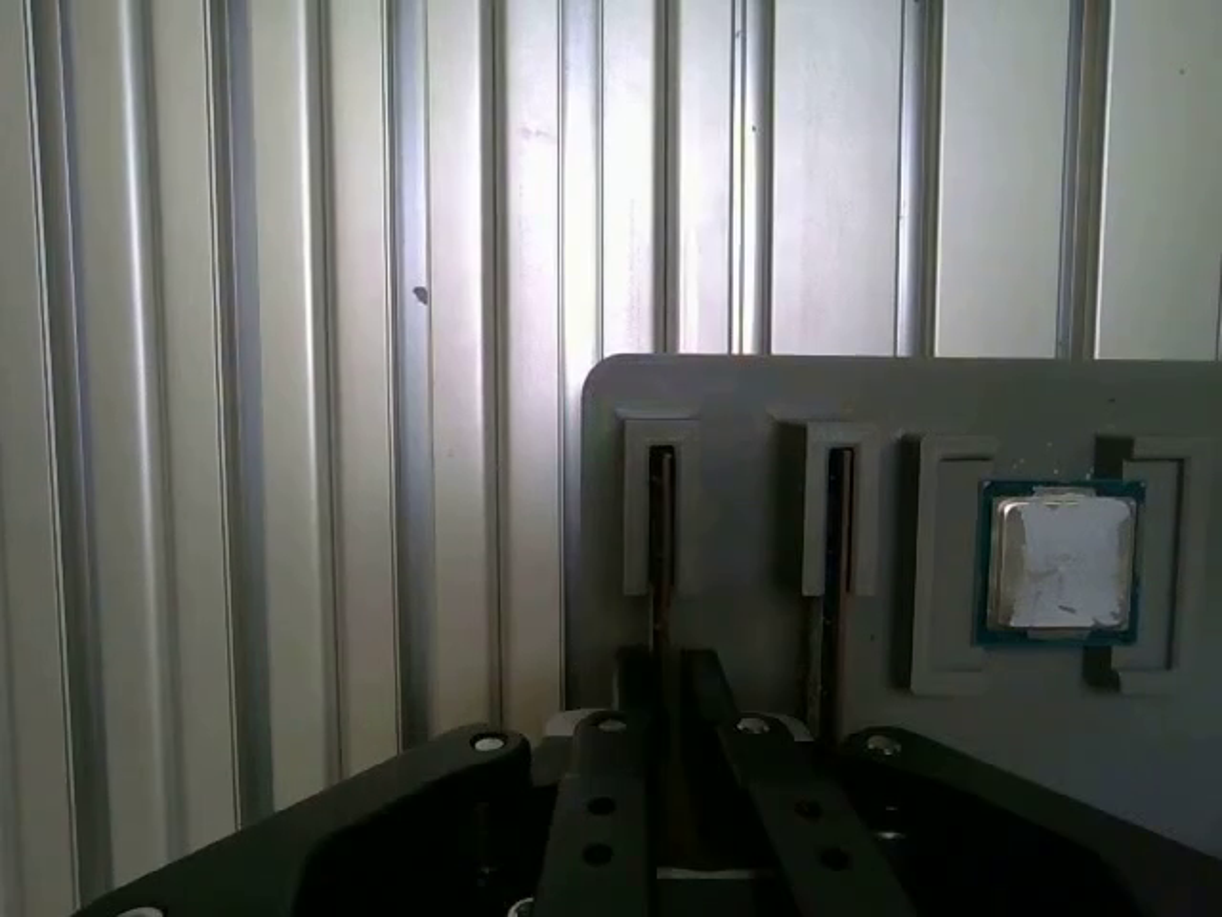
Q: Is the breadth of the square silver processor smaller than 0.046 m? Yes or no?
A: yes
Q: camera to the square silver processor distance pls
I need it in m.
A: 0.162
